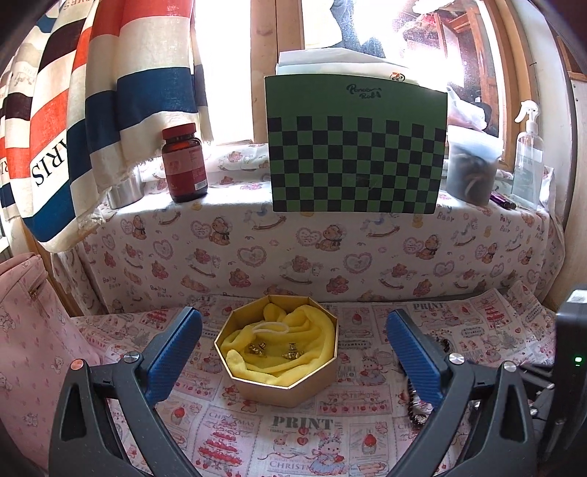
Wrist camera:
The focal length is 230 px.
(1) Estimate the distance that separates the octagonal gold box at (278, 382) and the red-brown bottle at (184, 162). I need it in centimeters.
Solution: 26.7 cm
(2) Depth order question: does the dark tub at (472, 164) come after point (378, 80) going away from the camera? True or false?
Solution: True
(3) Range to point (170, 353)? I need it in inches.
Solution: 2.9 in
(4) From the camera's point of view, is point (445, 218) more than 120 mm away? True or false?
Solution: True
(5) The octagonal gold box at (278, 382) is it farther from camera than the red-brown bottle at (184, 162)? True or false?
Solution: False
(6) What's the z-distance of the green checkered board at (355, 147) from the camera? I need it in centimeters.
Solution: 18.4 cm
